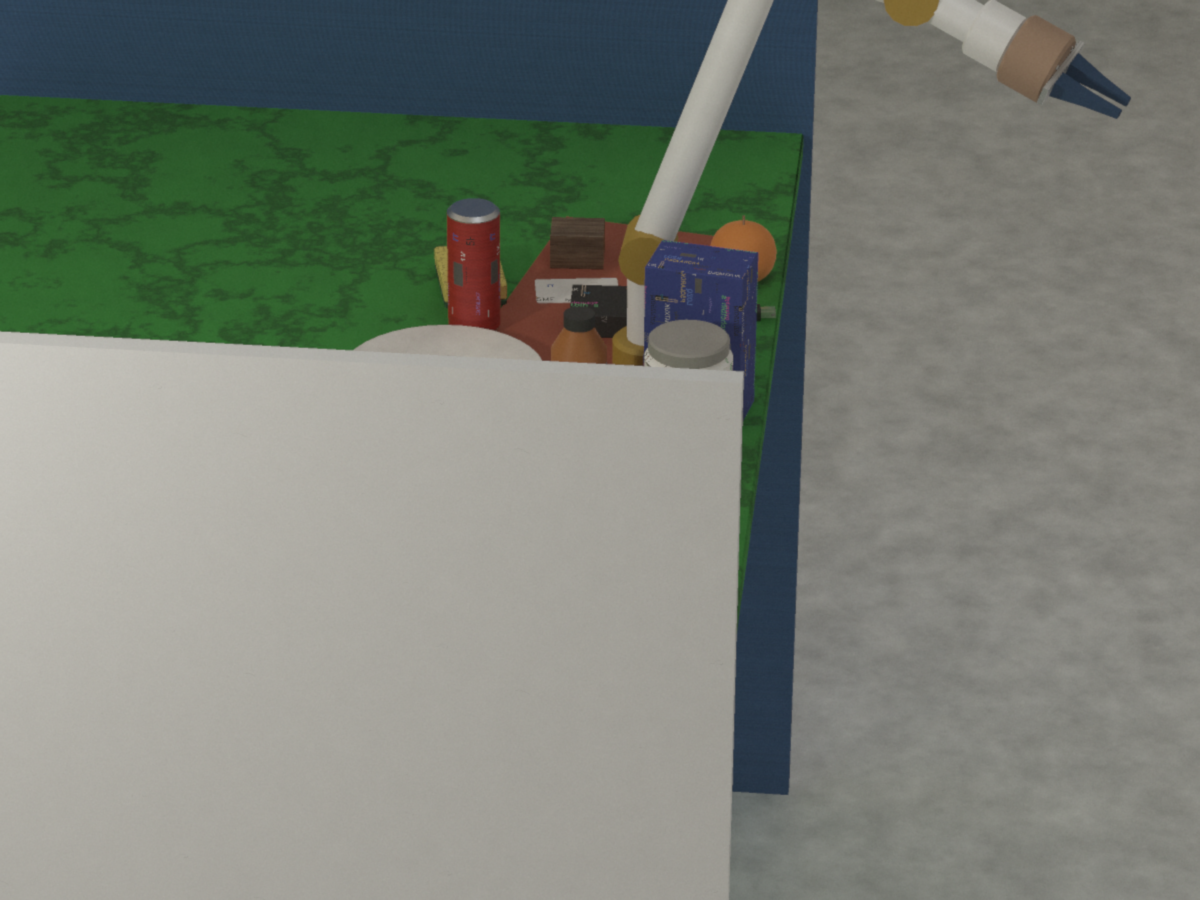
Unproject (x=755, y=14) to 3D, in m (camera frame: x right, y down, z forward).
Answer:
(0.146, -0.410, 3.572)

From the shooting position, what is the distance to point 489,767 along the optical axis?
325.6 centimetres

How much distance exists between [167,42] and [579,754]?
54.53 inches

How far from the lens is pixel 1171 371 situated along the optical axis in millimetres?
5731

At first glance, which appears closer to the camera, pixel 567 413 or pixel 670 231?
pixel 567 413

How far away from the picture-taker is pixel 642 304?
146.92 inches

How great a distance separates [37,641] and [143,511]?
167 mm

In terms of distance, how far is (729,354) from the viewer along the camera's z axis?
140.56 inches

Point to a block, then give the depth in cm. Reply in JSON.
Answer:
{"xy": [577, 243], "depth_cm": 396.8}

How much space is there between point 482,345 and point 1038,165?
274.1 centimetres

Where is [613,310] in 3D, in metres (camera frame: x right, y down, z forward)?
(0.014, -0.141, 3.842)

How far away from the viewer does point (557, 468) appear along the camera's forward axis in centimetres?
310.8

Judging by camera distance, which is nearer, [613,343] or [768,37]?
[613,343]

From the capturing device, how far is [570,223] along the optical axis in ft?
13.091

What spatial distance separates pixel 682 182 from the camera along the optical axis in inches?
144.25

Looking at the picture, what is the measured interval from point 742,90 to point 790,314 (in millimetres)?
286

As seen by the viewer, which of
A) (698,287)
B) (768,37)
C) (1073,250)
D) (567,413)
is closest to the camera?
(567,413)

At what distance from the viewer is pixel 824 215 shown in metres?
6.205
